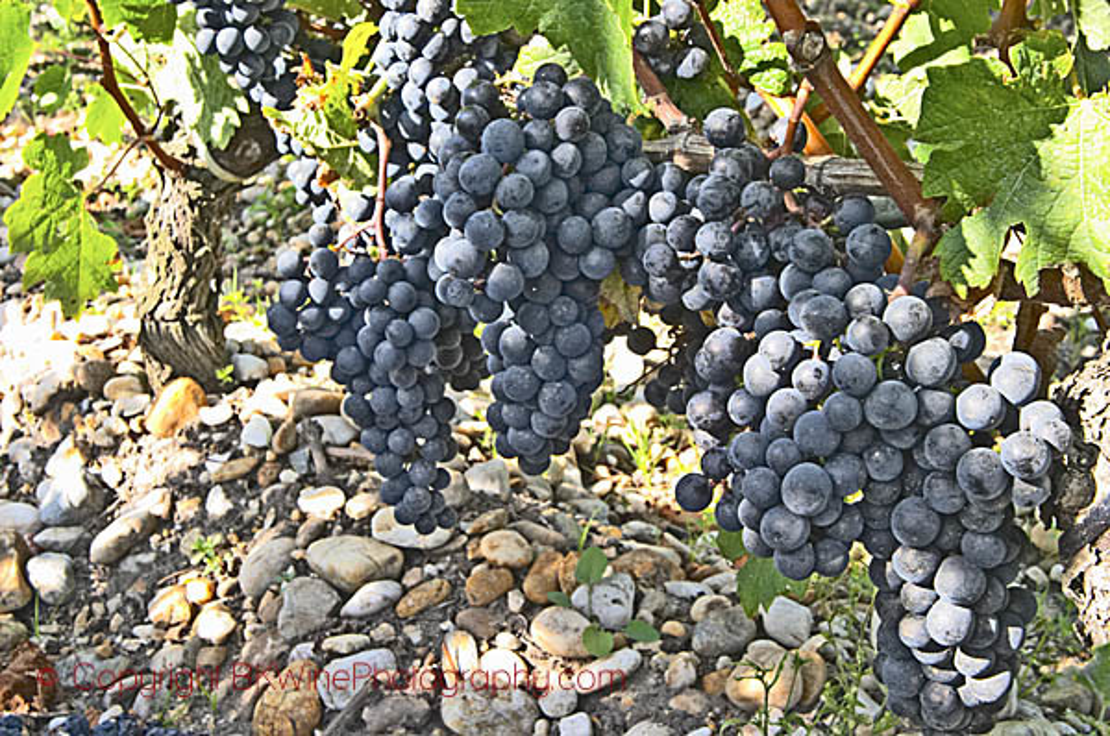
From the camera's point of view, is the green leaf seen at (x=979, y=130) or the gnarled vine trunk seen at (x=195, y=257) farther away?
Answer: gnarled vine trunk
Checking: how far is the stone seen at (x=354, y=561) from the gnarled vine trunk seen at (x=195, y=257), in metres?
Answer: 0.255
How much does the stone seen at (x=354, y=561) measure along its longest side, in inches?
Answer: 2.4
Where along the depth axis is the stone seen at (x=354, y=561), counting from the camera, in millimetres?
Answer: 1118
